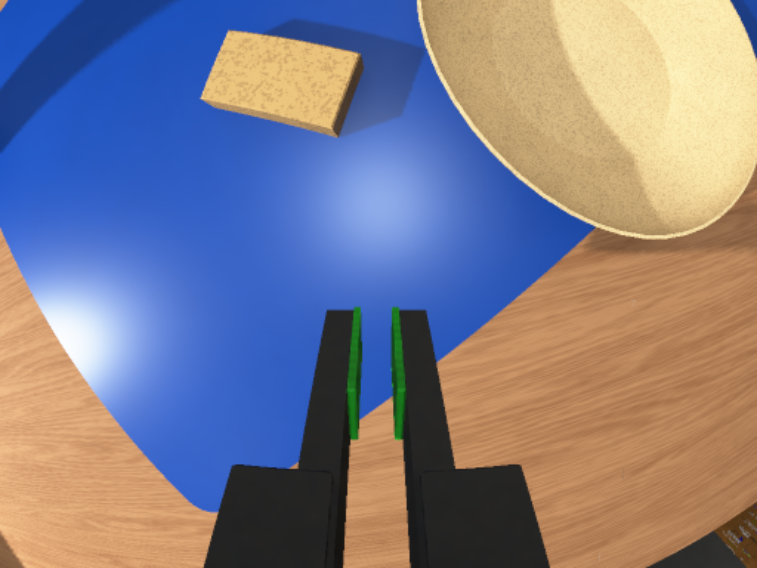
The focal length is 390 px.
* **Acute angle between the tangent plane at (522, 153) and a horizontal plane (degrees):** 44 degrees
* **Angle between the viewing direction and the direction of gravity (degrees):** 8 degrees
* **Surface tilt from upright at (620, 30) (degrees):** 90 degrees
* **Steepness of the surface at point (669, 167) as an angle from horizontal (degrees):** 39 degrees
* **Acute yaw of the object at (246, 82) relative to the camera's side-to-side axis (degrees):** 18 degrees
